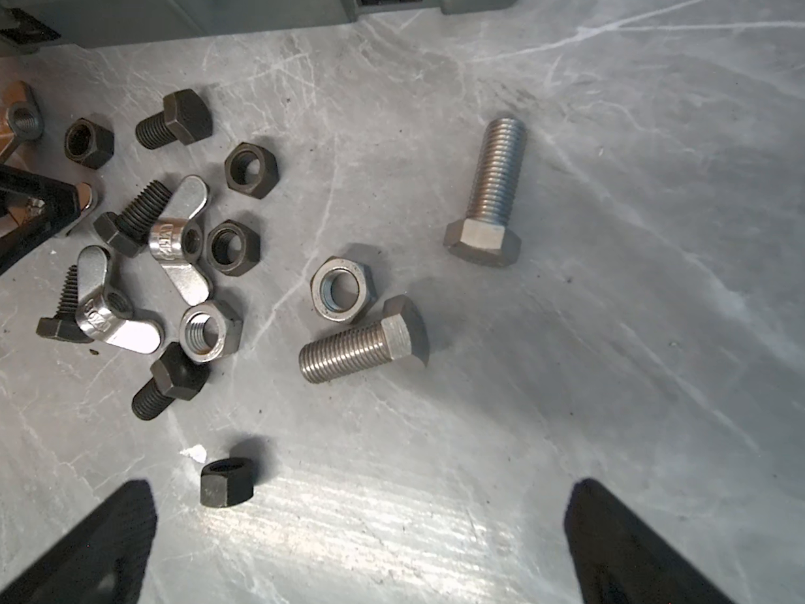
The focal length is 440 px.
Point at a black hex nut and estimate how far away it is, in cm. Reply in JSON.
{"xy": [88, 140], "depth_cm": 23.1}
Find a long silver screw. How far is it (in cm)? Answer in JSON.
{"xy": [358, 349], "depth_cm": 16.5}
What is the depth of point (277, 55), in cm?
20.9
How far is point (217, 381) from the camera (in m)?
0.199
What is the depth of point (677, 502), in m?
0.147
